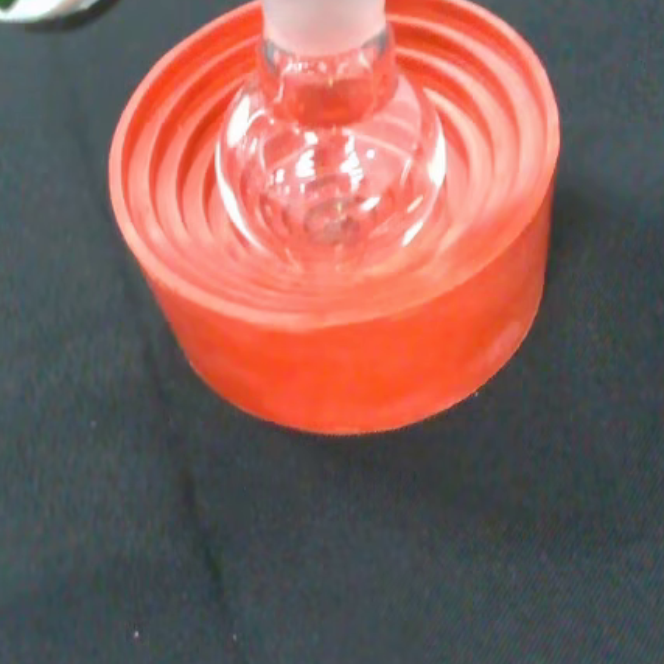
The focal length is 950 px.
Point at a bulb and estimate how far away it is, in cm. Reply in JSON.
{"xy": [333, 142], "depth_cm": 19.3}
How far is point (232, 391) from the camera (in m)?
0.216
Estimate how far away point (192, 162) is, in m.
0.219
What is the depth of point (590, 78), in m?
0.257
